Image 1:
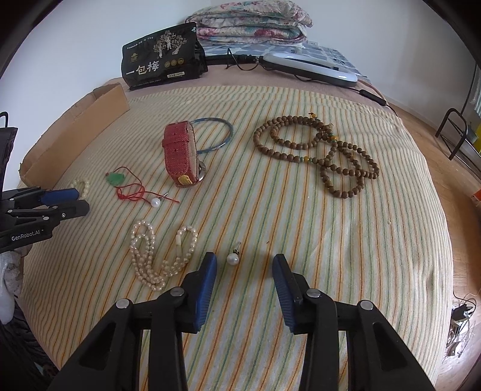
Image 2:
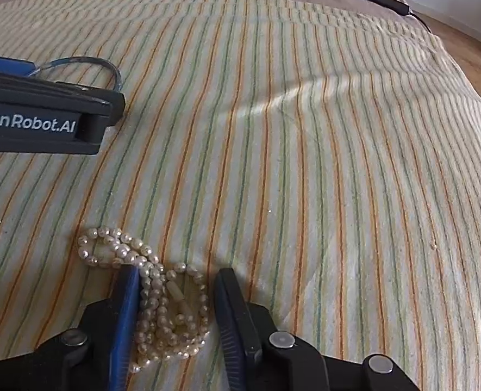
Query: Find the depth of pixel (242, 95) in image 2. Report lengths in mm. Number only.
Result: 183
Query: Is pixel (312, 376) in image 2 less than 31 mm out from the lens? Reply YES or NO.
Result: NO
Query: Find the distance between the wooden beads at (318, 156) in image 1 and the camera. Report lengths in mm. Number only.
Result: 177
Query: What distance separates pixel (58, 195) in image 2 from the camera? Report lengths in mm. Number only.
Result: 131
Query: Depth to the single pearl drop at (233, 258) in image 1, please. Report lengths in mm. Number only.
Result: 124
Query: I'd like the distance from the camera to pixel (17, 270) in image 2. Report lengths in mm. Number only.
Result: 109
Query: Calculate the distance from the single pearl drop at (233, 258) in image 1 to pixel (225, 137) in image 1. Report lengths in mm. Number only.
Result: 138
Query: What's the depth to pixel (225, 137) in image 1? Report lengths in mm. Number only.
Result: 198
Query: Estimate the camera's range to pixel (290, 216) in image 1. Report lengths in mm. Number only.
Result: 142
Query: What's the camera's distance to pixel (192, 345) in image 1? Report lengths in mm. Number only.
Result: 95
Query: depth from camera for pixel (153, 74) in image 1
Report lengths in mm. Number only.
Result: 338
